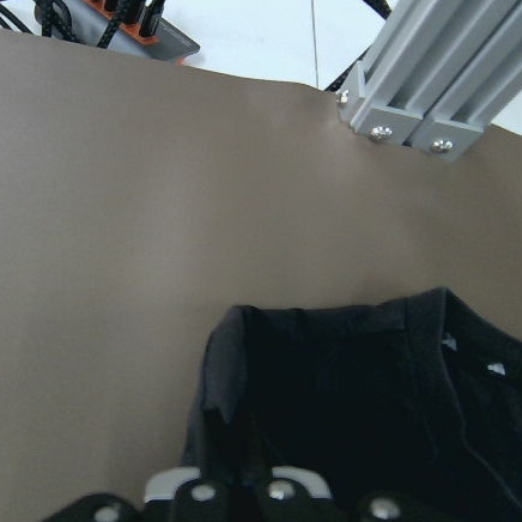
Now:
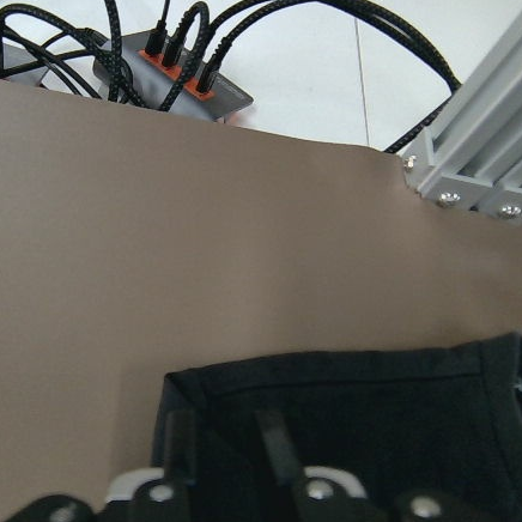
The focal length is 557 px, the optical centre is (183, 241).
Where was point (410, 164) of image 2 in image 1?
[343, 99]
